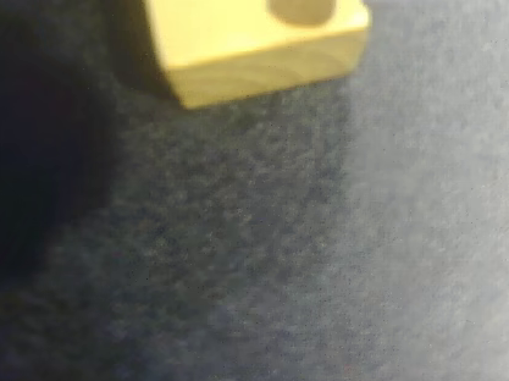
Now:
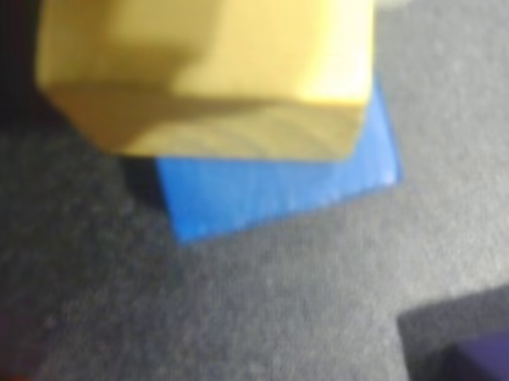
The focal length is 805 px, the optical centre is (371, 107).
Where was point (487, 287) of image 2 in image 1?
out of view
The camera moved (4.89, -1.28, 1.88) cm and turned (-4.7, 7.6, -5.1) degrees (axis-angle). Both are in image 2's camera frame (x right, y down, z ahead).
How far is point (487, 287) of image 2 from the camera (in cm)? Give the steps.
Same point in image 1: out of view, so can't triangulate
Depth ≈ 9.3 cm
